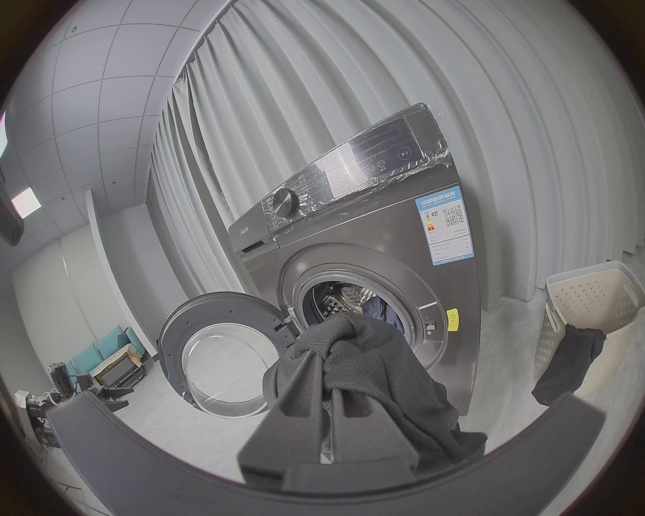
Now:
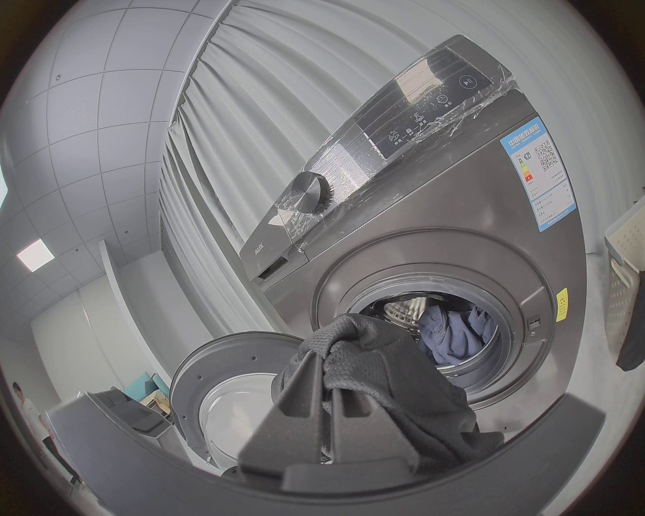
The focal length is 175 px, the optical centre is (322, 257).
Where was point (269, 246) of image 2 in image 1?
[252, 230]
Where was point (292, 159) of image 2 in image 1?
[287, 143]
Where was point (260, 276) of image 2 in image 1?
[243, 250]
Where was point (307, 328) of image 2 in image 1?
[273, 295]
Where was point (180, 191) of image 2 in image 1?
[175, 151]
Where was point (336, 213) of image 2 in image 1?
[300, 221]
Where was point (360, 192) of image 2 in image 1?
[316, 212]
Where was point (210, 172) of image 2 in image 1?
[208, 138]
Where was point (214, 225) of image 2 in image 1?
[204, 190]
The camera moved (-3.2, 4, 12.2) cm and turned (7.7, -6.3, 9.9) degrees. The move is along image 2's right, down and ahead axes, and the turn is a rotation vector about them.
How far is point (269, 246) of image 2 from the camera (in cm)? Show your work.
Match in image 1: (252, 230)
Lens distortion: small
Corrected for the turn = (252, 230) rotated by (-7.7, 6.3, -9.9) degrees = (272, 264)
Parallax in y = 264 - 246 = 18 px
Pixels from centre = 264 - 257 = 7 px
Depth = (focal length * move down - pixels from centre * move ahead) / parallax = (175 * 4 - 7 * 12.2) / 18 = (700 - 85.4) / 18 = 614.6 / 18 = 34.1 cm
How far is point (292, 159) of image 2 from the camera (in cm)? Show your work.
Match in image 1: (287, 143)
Lens distortion: too large to triangulate
Depth: about 84.6 cm
